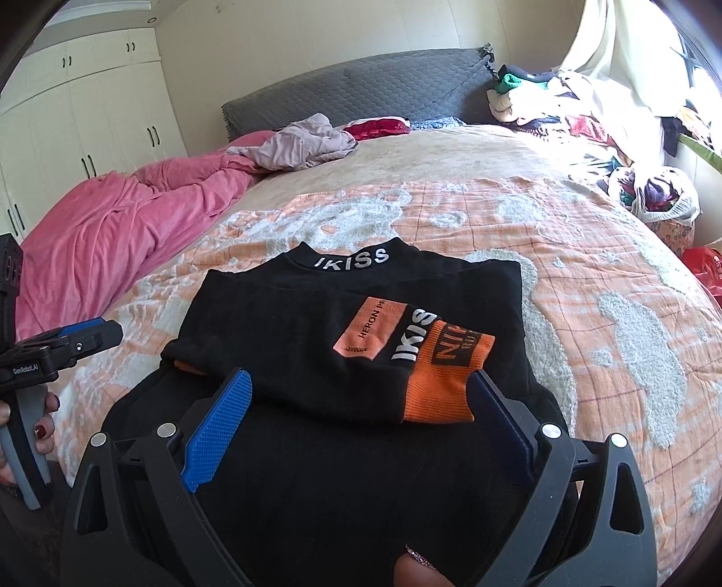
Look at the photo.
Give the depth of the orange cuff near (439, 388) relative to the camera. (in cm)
Relative to the camera, the orange cuff near (439, 388) sits at a depth of 17.8 centimetres.

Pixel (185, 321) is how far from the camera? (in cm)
Along the camera's viewing axis, pixel (185, 321) is 29.9 centimetres out.

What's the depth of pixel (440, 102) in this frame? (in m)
The distance between the lens and pixel (440, 102) is 1.503 metres.

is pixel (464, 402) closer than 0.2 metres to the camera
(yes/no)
yes

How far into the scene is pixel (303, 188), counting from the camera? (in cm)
Pixel (303, 188) has a depth from the camera of 77.3 centimetres.

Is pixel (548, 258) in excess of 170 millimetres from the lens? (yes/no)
yes

